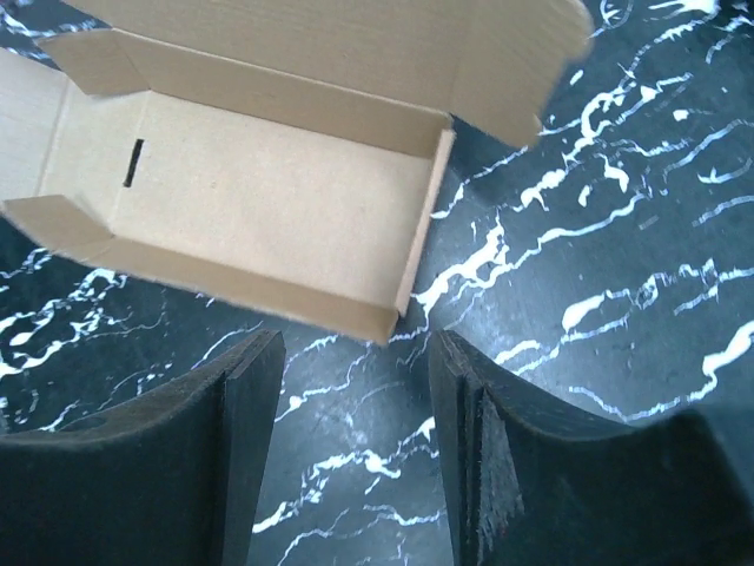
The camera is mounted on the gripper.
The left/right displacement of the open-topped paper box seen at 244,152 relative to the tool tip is 7 cm to the left.
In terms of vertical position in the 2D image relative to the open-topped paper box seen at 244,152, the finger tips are further down.
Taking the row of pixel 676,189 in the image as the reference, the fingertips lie below it.
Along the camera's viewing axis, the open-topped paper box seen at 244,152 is 27 cm out.
